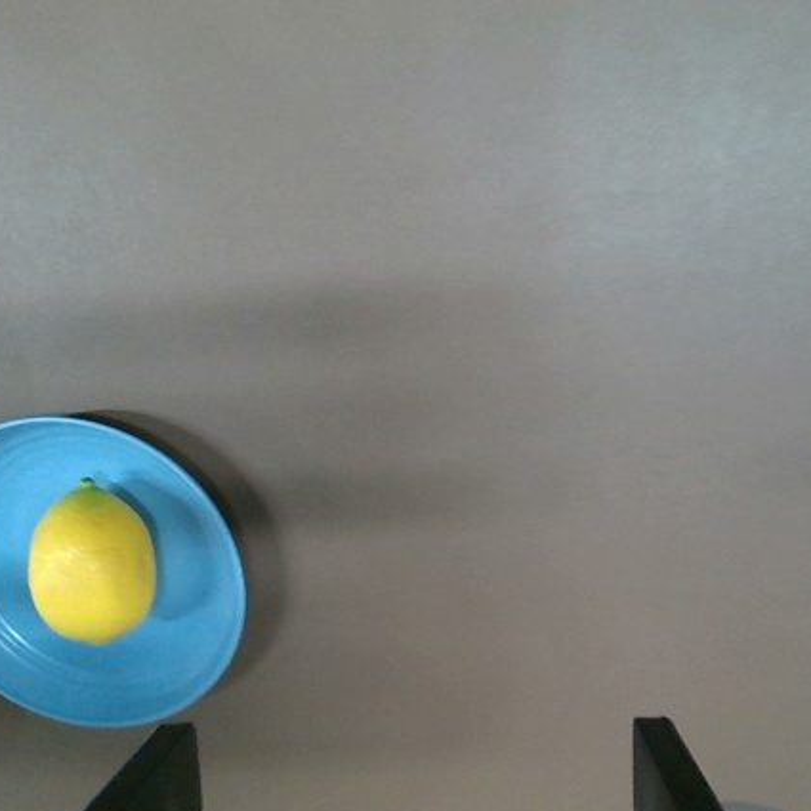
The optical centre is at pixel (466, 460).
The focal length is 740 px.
Give me the signed offset of the lemon from the camera along each of the axes x right, y down, z forward, in mm.
(-198, 46, 388)
